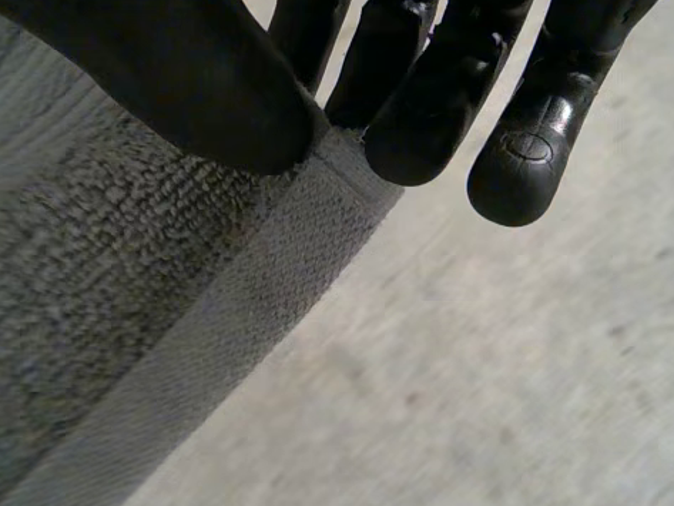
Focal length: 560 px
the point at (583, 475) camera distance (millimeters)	536
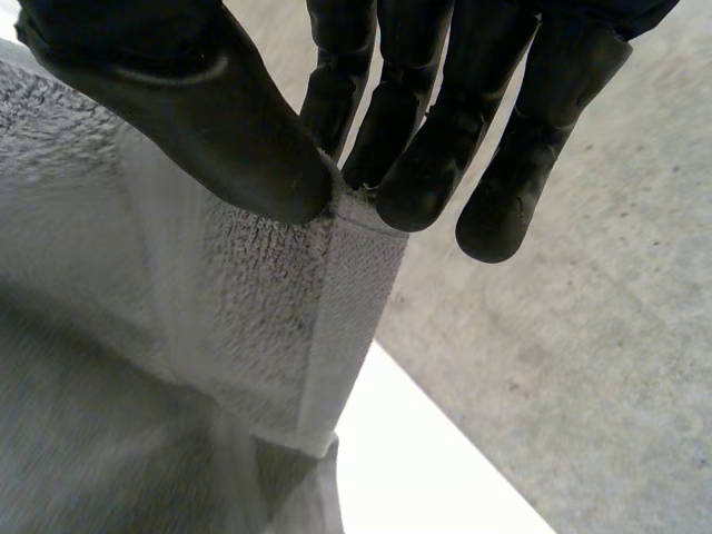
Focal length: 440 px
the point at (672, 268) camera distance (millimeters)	532
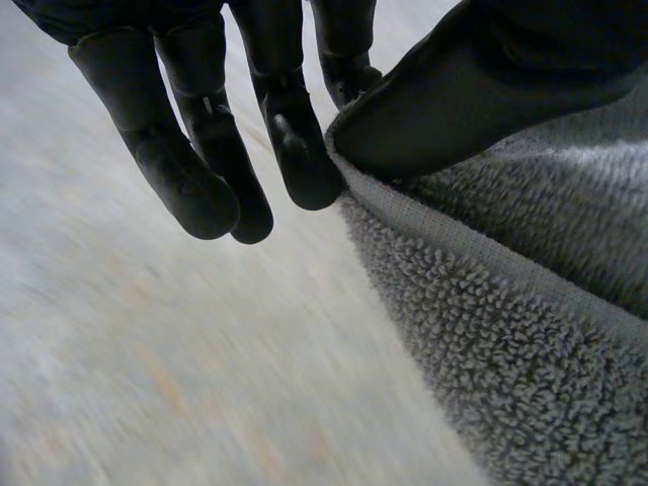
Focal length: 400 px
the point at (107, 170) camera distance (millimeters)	706
